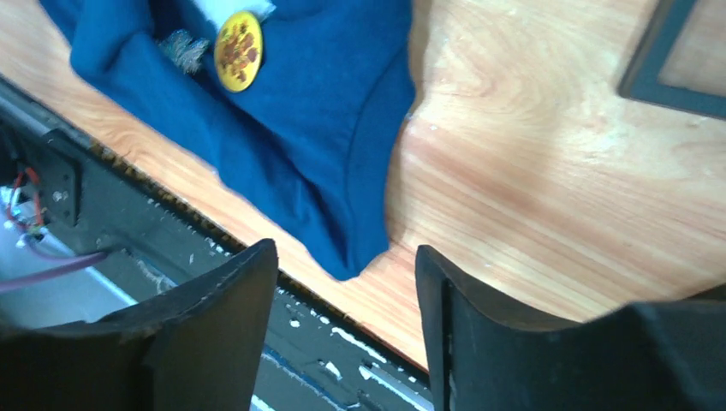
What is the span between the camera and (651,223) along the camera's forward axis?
160 mm

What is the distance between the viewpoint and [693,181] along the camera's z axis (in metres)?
0.149

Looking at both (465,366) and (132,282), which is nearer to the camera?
(465,366)

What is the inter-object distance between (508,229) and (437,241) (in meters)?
0.038

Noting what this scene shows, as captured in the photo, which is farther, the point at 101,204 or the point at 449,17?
the point at 101,204

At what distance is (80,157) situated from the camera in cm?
32.5

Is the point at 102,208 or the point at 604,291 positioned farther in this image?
the point at 102,208

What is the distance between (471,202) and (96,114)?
0.306 metres

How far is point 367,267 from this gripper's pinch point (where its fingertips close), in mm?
85

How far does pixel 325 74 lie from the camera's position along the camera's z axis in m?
0.178

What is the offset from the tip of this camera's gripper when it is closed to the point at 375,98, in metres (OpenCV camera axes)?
(0.014, -0.069, 0.031)

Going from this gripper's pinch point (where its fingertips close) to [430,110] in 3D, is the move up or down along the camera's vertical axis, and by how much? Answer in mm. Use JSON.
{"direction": "up", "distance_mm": 65}

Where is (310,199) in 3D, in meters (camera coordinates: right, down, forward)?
(-0.029, -0.002, 0.216)

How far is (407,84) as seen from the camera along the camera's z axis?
0.176m

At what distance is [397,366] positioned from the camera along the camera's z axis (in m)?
0.244

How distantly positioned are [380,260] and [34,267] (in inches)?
17.60

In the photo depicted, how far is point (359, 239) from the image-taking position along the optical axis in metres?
0.214

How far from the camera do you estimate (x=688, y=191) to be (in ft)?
0.495

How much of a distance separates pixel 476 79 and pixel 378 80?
46mm

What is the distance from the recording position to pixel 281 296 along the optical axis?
10.59 inches

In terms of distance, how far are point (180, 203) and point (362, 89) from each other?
0.197 metres

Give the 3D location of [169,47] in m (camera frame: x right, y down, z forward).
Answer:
(-0.121, -0.099, 0.231)

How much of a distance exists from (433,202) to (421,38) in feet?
0.273

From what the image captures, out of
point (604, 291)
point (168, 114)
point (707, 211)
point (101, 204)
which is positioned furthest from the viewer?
point (101, 204)

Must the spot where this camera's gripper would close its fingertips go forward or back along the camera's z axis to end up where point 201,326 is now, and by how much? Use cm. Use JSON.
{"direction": "back", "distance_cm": 6.9}

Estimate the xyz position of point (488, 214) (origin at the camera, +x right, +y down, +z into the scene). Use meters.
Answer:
(0.066, 0.006, 0.189)

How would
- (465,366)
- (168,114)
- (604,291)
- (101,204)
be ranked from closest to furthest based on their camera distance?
1. (465,366)
2. (604,291)
3. (168,114)
4. (101,204)
